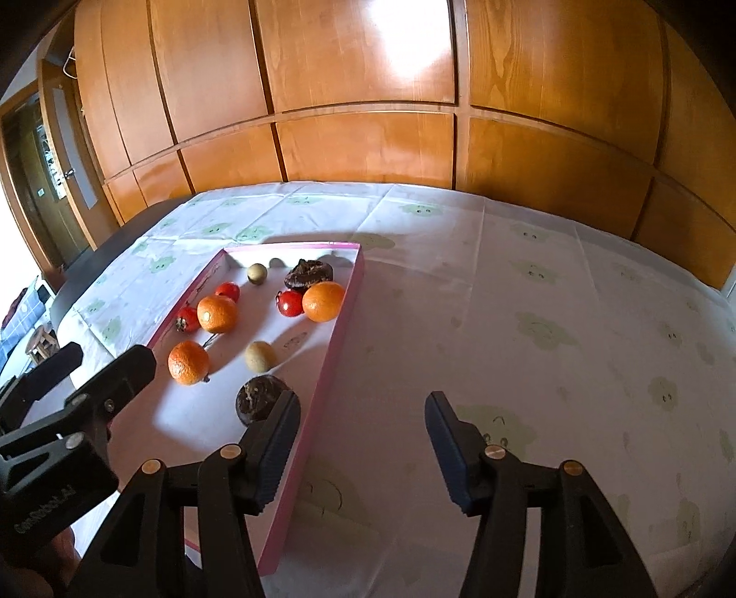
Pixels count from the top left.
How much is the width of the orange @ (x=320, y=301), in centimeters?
about 3.4 cm
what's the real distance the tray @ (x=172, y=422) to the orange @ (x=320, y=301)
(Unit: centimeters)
about 17.1 cm
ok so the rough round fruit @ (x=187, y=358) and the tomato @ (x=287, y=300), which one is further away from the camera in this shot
the tomato
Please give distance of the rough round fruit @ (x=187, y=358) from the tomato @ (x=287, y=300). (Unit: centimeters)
about 10.4 cm
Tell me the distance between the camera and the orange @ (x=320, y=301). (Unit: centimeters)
about 23.6 cm
